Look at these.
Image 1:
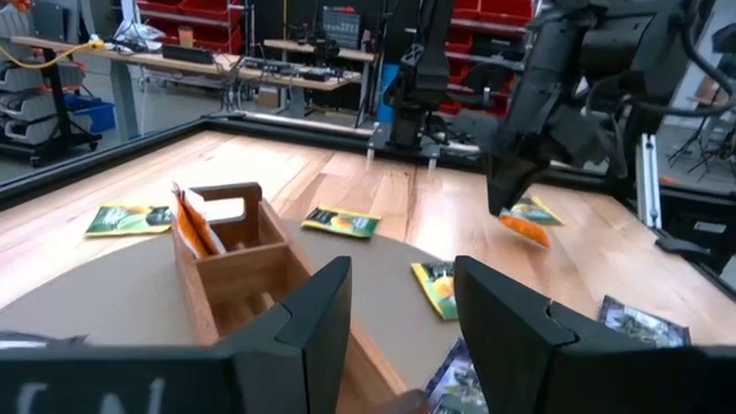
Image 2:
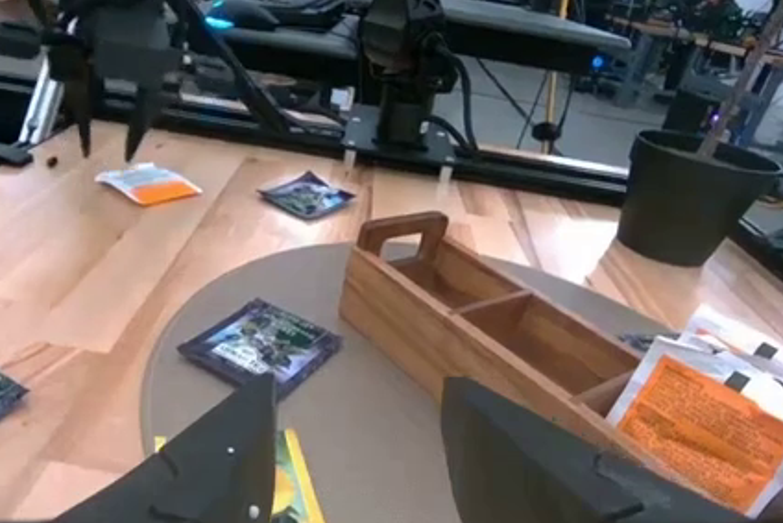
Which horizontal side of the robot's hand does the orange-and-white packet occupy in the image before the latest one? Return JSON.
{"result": "left"}
